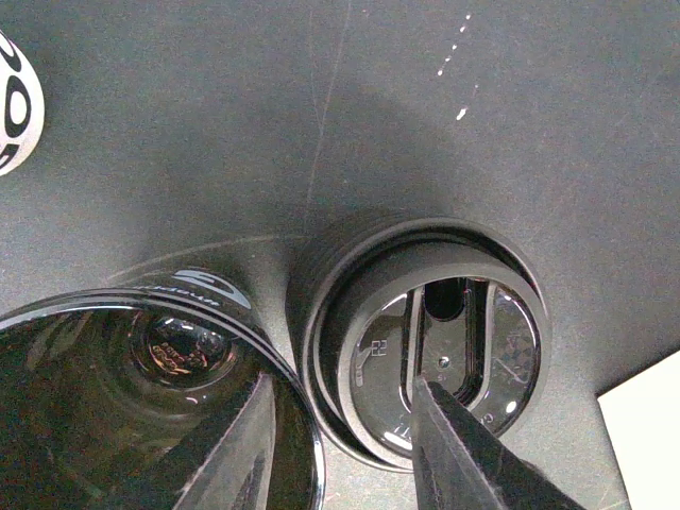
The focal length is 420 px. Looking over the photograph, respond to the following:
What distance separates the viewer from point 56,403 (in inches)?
4.79

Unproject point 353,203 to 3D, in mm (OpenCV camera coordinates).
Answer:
(6, -24, 187)

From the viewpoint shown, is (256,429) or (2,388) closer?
(256,429)

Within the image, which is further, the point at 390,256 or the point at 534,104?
the point at 534,104

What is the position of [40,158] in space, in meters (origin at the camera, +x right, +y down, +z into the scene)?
(-0.116, -0.038, 0.160)

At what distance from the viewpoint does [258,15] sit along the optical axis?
16.6 cm

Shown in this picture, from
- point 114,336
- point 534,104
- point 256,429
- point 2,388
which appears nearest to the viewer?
point 256,429

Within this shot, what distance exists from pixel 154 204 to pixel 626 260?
236 millimetres

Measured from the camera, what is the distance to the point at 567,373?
0.226m

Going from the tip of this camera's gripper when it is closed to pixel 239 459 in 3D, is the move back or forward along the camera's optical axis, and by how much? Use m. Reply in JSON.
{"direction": "back", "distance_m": 0.029}

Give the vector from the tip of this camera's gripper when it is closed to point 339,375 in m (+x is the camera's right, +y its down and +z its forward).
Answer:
(-0.001, 0.001, 0.023)

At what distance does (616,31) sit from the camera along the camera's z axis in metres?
0.197

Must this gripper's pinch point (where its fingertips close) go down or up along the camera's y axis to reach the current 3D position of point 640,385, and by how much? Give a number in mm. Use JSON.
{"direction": "down", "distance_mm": 40}

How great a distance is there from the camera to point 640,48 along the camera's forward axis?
0.201 metres

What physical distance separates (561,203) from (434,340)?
4.97 inches

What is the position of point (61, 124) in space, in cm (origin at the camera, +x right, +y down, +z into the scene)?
(-10.8, -5.1, 15.9)

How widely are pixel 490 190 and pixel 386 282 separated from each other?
0.355 ft

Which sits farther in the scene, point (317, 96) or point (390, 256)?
point (317, 96)

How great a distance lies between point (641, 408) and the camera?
239 millimetres

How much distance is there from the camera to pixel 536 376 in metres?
0.133

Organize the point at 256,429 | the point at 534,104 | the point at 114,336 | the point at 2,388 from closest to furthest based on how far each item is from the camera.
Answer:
1. the point at 256,429
2. the point at 2,388
3. the point at 114,336
4. the point at 534,104

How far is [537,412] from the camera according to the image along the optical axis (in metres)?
0.227

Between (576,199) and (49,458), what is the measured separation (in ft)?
0.772

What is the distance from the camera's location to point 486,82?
7.44 inches

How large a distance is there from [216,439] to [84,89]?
15.4cm

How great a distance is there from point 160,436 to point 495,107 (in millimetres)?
193

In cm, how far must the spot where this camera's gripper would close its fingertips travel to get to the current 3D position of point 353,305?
3.1
